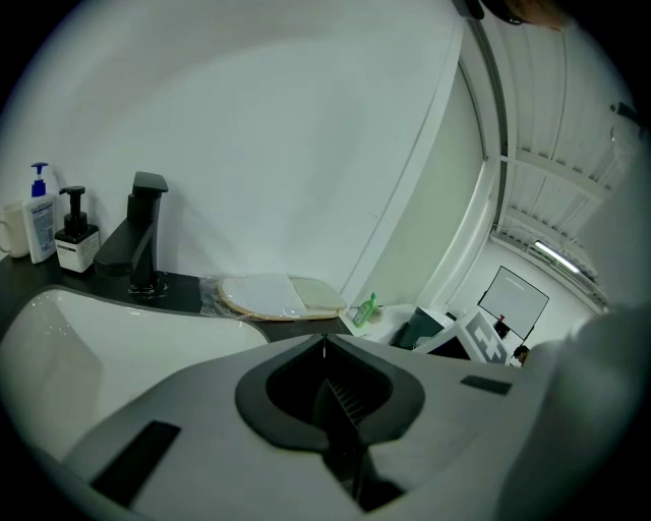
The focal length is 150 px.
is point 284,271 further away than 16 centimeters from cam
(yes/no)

yes

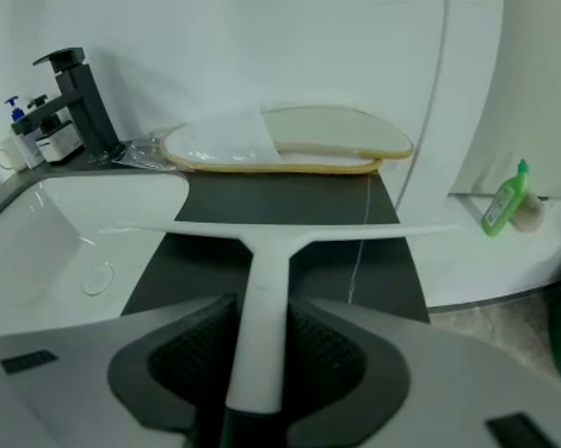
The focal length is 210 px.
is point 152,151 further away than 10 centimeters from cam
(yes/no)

yes

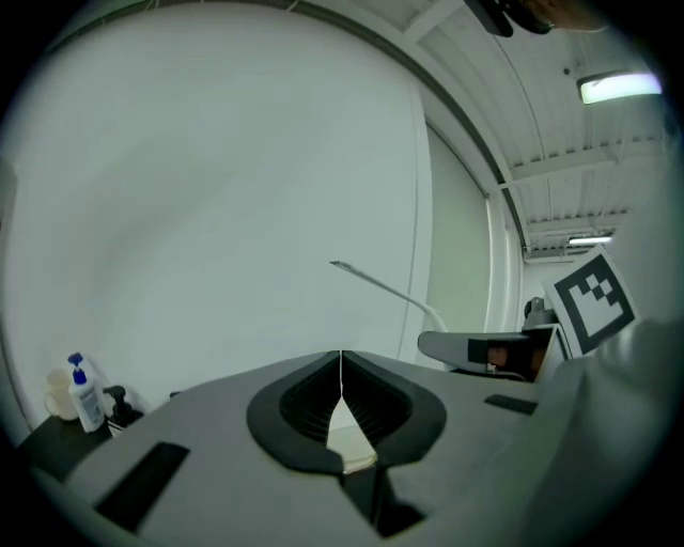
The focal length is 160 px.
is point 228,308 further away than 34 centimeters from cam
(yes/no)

no

